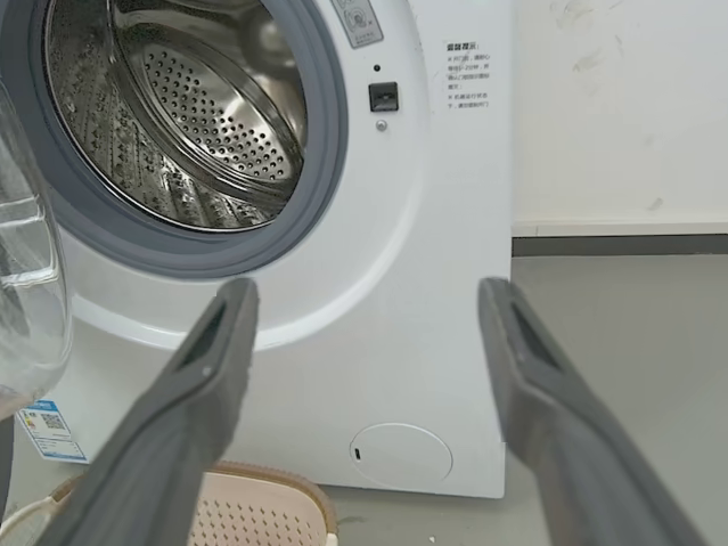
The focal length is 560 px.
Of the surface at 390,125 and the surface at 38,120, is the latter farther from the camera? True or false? true
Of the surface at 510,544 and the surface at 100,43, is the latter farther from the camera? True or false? true
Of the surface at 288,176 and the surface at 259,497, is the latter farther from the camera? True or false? false
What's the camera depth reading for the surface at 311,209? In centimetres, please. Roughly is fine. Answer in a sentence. The surface at 311,209 sits about 50 centimetres away.
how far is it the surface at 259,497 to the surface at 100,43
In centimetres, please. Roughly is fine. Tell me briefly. Looks like 66 centimetres.
